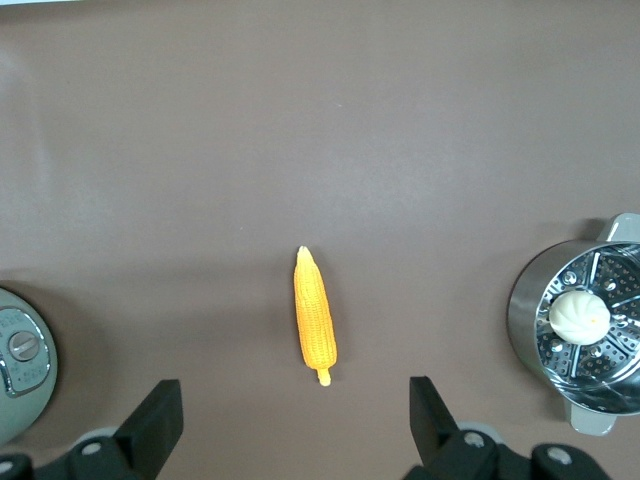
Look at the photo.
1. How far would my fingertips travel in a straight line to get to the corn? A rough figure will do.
around 39 cm
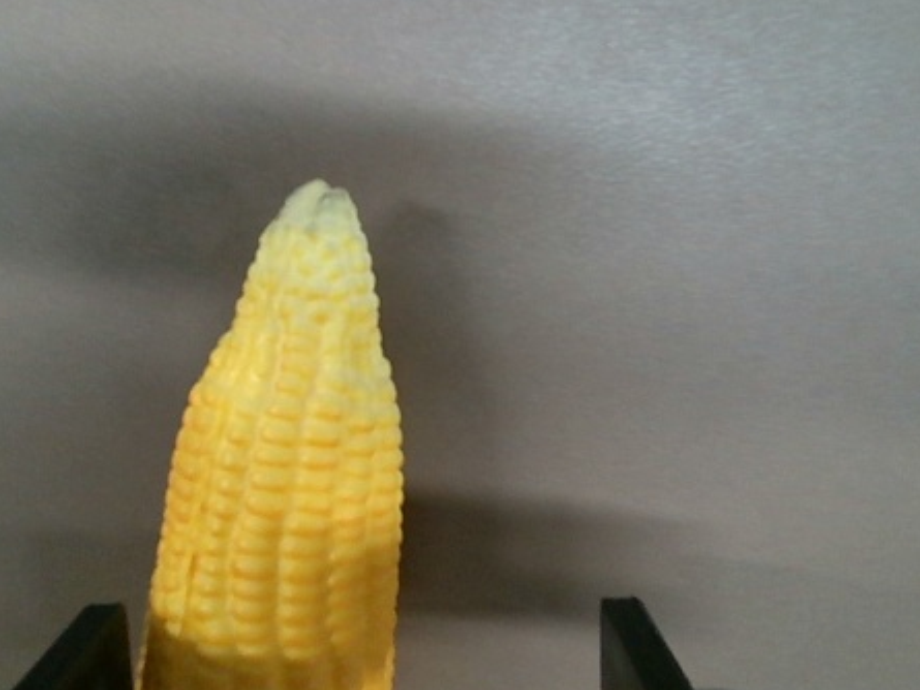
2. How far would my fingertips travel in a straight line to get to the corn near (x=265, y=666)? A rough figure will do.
around 4 cm
